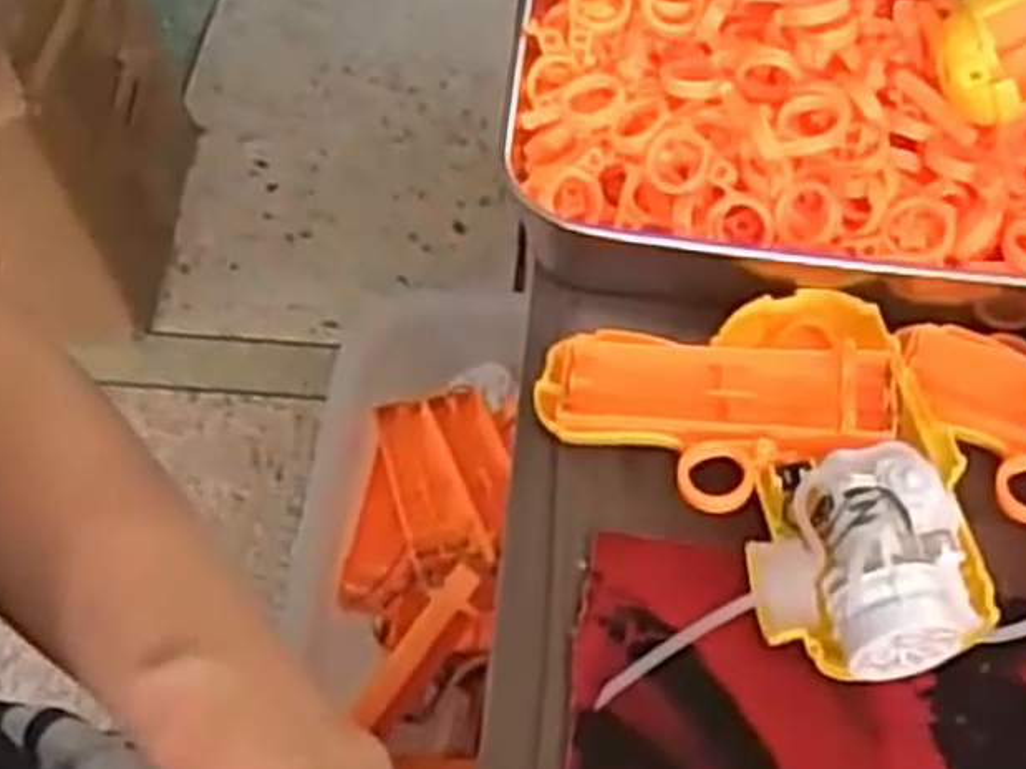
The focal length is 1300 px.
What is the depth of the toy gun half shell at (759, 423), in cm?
41.5
